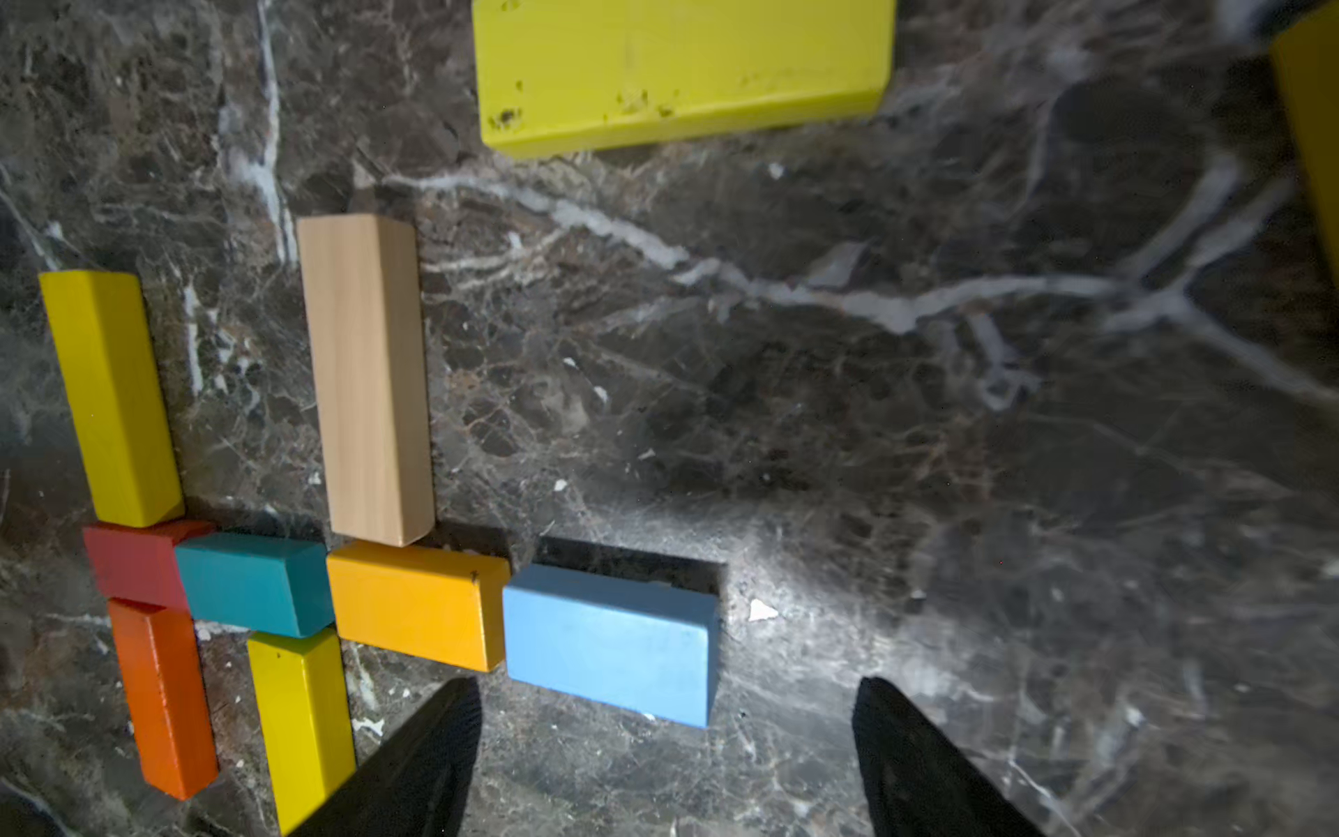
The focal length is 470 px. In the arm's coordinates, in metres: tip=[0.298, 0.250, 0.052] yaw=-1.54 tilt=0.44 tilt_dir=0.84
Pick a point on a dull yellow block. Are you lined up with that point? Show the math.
Dull yellow block: pixel (415, 600)
Spot straight below the gripper: (697, 631)
Offset right in the picture ≈ -0.089 m
Offset up in the picture ≈ -0.006 m (as if seen from straight overhead; perspective puts the point's pixel above the landing spot)
Picture right, in the arm's axes = (cos(yaw), sin(yaw)) = (cos(-1.54), sin(-1.54)) = (0.031, -1.000)
Picture up, in the arm's axes = (-sin(yaw), cos(yaw)) = (1.000, 0.031)
Move = offset right × picture right + offset up × picture up = -0.089 × (0.031, -1.000) + (-0.006) × (1.000, 0.031) = (-0.009, 0.089) m
Target = tip + move = (0.298, 0.250) + (-0.009, 0.089) = (0.289, 0.339) m
Distance to move = √((-0.009)² + 0.089²) = 0.089 m
Lined up (within 0.02 m)? 0.089 ≥ 0.02, so no
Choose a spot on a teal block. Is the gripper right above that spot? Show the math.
Teal block: pixel (258, 582)
Spot straight below the gripper: (697, 631)
Offset right in the picture ≈ -0.159 m
Offset up in the picture ≈ -0.012 m (as if seen from straight overhead; perspective puts the point's pixel above the landing spot)
Picture right, in the arm's axes = (cos(yaw), sin(yaw)) = (cos(-1.54), sin(-1.54)) = (0.031, -1.000)
Picture up, in the arm's axes = (-sin(yaw), cos(yaw)) = (1.000, 0.031)
Move = offset right × picture right + offset up × picture up = -0.159 × (0.031, -1.000) + (-0.012) × (1.000, 0.031) = (-0.017, 0.159) m
Target = tip + move = (0.298, 0.250) + (-0.017, 0.159) = (0.281, 0.409) m
Distance to move = √((-0.017)² + 0.159²) = 0.160 m
Lined up (within 0.02 m)? 0.160 ≥ 0.02, so no
